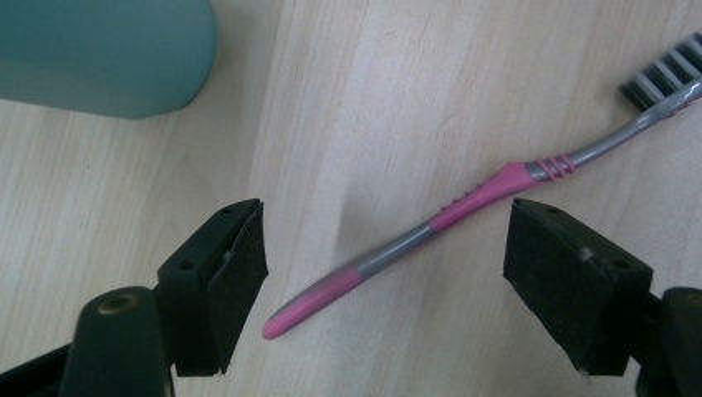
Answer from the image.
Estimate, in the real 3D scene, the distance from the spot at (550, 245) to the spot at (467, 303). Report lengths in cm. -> Roughly 6 centimetres in a straight line.
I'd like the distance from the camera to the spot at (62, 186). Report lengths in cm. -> About 18 centimetres from the camera.
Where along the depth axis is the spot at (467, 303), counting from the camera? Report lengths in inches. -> 5 inches.
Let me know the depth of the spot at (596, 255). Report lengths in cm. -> It's about 7 centimetres away.
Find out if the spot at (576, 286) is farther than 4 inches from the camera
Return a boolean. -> false
